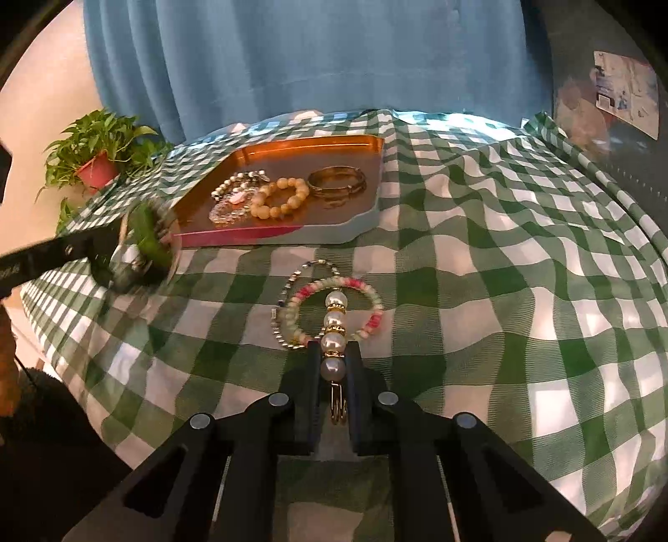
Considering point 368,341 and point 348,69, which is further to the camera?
point 348,69

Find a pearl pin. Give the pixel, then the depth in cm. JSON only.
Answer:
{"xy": [334, 329], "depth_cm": 12.4}

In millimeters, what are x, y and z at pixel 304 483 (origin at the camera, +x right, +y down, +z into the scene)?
(-12, 84, 83)

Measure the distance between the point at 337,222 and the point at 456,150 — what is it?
24.9cm

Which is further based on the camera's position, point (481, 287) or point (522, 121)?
point (522, 121)

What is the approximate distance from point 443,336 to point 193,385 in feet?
0.47

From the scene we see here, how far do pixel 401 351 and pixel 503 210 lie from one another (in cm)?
18.0

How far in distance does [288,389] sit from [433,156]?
33.5cm

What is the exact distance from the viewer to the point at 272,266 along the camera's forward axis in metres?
0.18

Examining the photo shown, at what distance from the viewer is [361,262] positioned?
171 millimetres

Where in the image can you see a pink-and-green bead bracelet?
[368,292]

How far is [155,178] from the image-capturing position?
47.1 cm

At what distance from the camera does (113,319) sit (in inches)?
6.81

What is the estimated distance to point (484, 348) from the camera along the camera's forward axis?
0.351ft

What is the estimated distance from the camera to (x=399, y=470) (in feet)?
0.16

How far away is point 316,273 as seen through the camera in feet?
0.56

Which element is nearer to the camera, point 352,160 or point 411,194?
point 411,194

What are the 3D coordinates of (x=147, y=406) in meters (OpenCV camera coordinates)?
(-0.117, 0.078, 0.117)

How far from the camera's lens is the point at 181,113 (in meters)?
0.49
